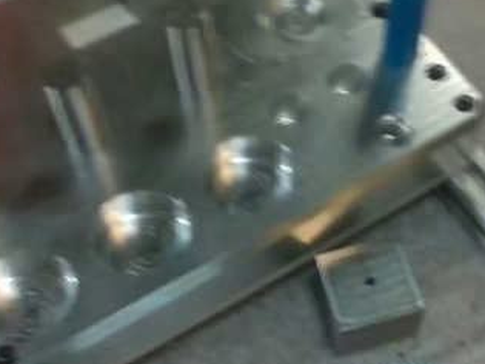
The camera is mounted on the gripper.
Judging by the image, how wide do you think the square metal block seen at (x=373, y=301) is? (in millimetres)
41 mm
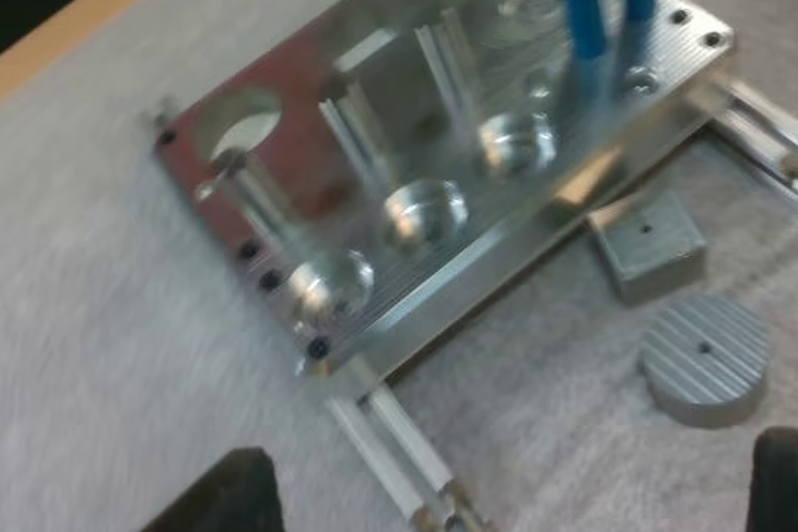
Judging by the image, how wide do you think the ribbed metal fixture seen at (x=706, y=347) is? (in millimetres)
49 mm
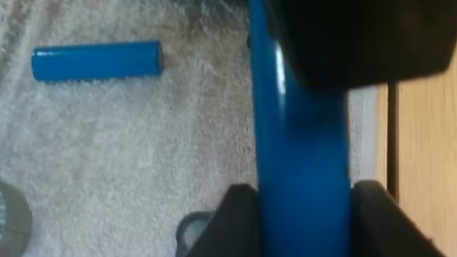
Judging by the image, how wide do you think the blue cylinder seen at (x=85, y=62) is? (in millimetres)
18 mm
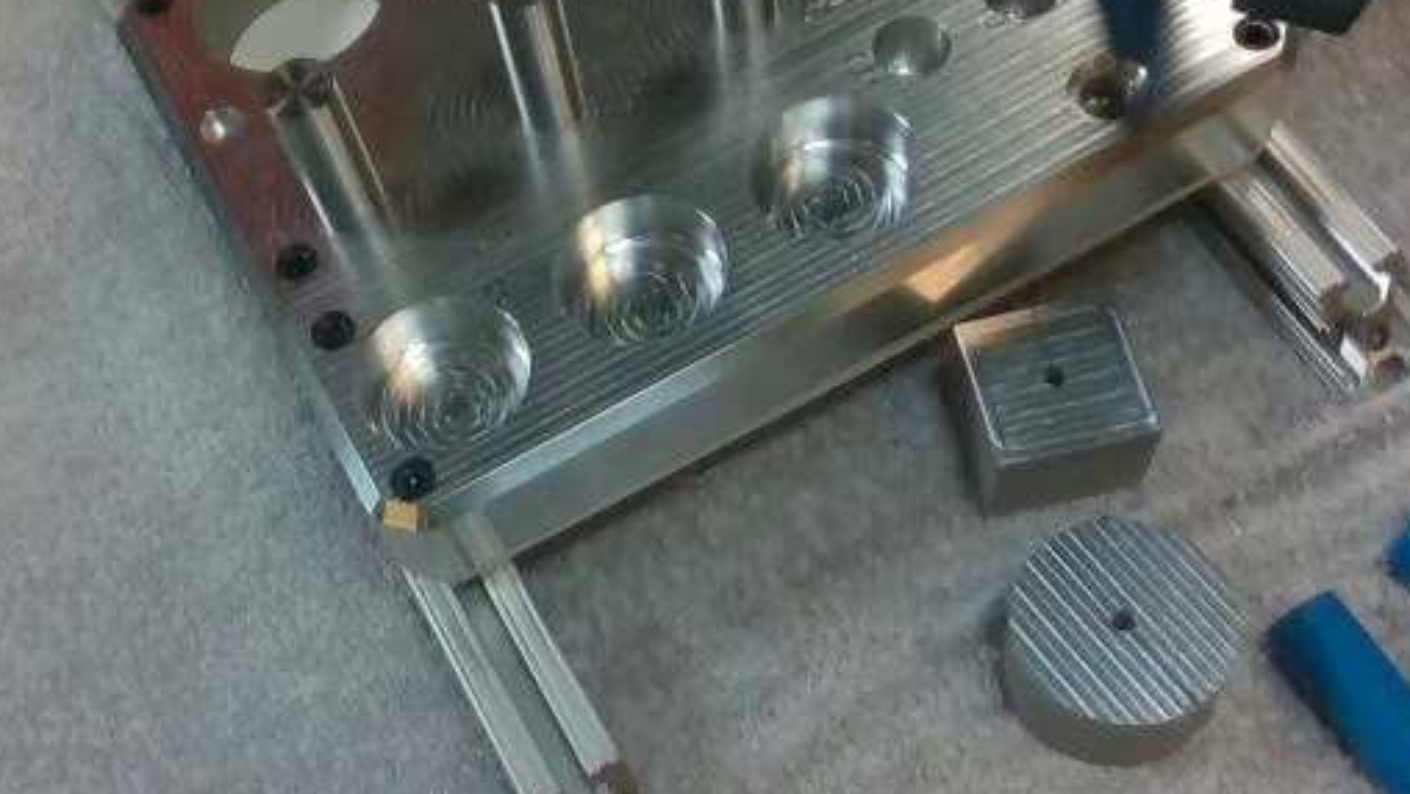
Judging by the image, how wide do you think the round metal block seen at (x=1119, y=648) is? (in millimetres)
48 mm
